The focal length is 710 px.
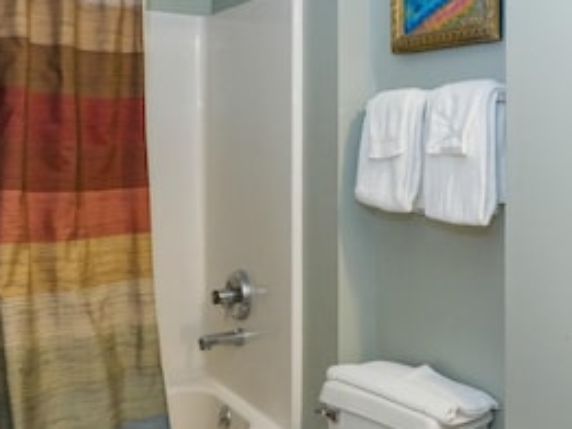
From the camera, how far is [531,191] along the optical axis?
1.24 meters

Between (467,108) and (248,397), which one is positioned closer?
(467,108)

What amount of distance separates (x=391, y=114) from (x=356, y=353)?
2.37ft

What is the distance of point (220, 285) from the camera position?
2.68 m

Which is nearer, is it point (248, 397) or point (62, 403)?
point (62, 403)

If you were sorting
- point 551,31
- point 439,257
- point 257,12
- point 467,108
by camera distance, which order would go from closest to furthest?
point 551,31 → point 467,108 → point 439,257 → point 257,12

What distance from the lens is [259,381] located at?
7.81 ft

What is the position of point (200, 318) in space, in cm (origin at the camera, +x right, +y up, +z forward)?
(-30, -39, 279)

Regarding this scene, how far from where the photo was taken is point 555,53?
118 centimetres

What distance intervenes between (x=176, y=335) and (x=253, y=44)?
44.0 inches

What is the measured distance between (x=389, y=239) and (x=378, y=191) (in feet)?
0.82

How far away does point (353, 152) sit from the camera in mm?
1963

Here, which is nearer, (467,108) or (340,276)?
(467,108)

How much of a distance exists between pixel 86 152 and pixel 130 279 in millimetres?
345

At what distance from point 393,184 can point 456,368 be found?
492 mm

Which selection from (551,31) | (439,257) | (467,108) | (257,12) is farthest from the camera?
(257,12)

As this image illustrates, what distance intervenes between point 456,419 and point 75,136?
1.17 meters

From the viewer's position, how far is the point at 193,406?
2.65 m

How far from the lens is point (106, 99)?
197 centimetres

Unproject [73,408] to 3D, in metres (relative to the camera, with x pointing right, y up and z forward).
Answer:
(-0.51, -0.48, 1.90)

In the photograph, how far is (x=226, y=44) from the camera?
2559 mm

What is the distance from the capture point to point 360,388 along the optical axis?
1.73 meters

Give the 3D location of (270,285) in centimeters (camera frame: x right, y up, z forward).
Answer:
(-4, -23, 229)
